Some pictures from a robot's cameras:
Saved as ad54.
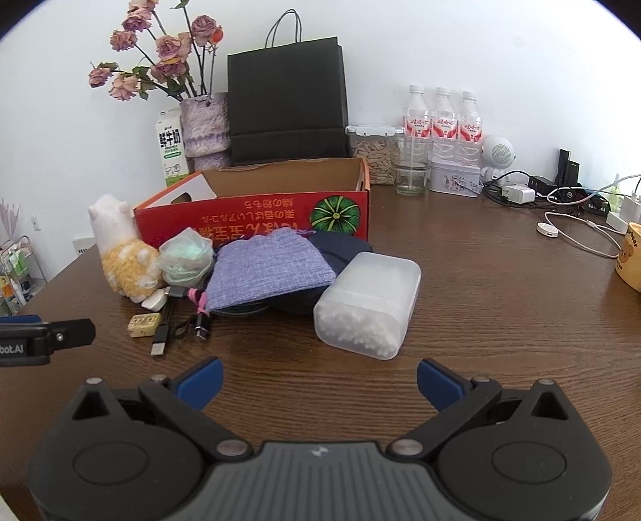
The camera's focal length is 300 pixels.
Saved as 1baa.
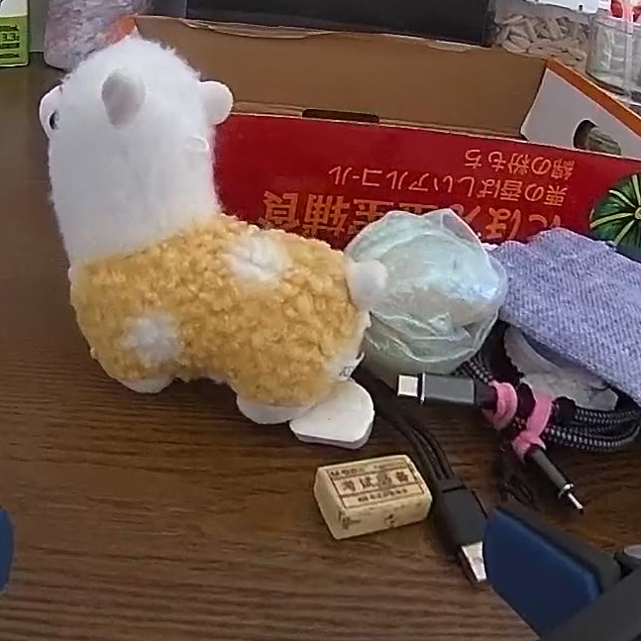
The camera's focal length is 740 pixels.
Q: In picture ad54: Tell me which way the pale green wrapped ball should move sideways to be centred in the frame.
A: right
